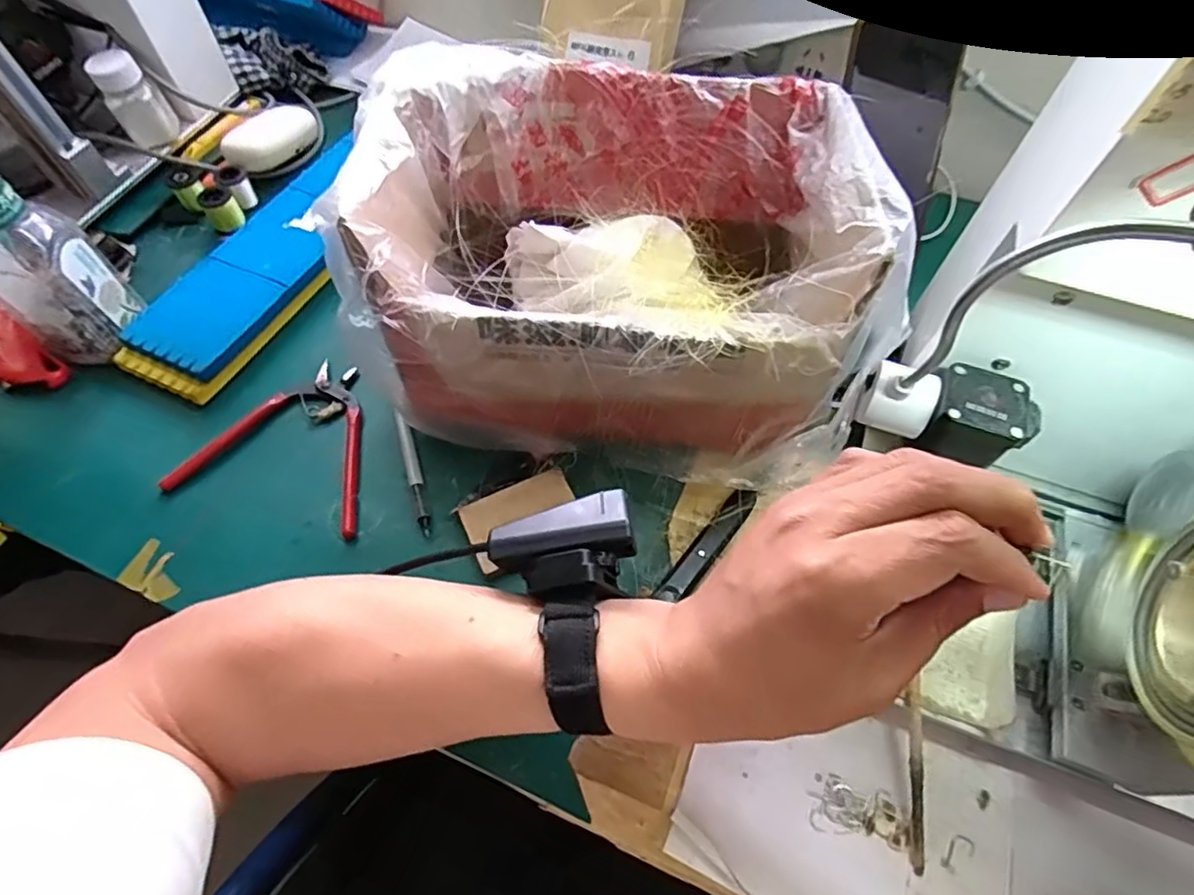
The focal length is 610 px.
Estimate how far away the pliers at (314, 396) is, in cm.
42.3
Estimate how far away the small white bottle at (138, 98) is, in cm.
53.7
